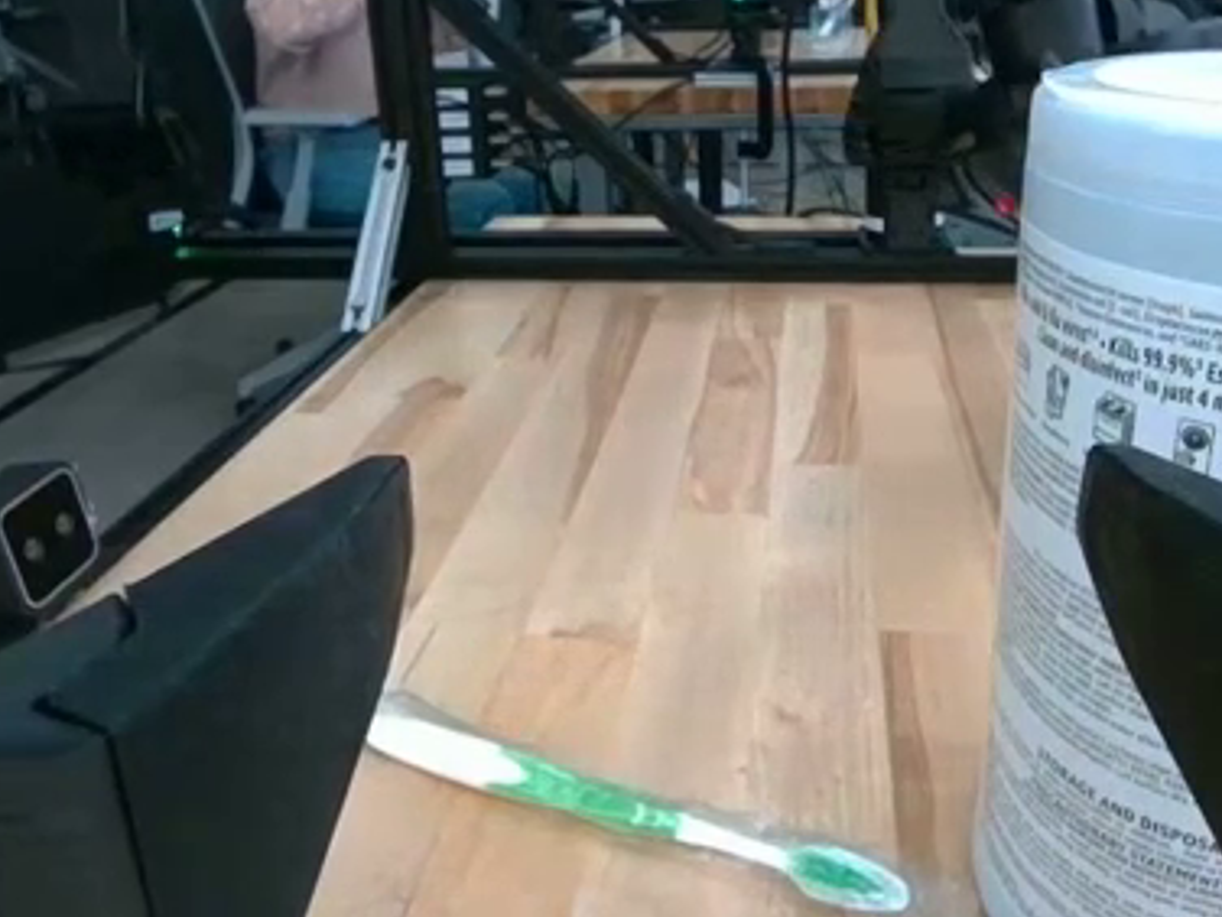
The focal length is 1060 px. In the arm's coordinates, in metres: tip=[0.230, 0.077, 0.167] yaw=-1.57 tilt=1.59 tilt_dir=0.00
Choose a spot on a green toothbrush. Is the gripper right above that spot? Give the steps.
Green toothbrush: pixel (628, 798)
Where the gripper would land: below the image
Offset right in the image ≈ -0.036 m
Offset up in the image ≈ 0.153 m
Image right, in the arm's axes = (cos(yaw), sin(yaw)) = (cos(-1.57), sin(-1.57)) = (0.001, -1.000)
Image up, in the arm's axes = (-sin(yaw), cos(yaw)) = (1.000, 0.001)
Move = offset right × image right + offset up × image up = -0.036 × (0.001, -1.000) + 0.153 × (1.000, 0.001) = (0.153, 0.036) m
Target = tip + move = (0.230, 0.077) + (0.153, 0.036) = (0.383, 0.113) m
Distance to move = √(0.153² + 0.036²) = 0.157 m
Lined up (within 0.02 m)? 0.157 ≥ 0.02, so no
